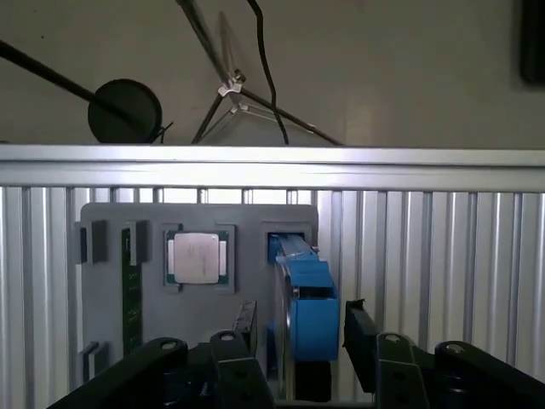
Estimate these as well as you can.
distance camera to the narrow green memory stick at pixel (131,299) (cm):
27.8
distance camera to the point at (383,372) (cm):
8.4
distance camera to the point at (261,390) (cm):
7.8
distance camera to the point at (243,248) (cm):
29.1
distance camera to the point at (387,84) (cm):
107.2
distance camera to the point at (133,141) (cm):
102.7
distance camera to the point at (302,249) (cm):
20.1
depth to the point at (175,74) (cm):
105.7
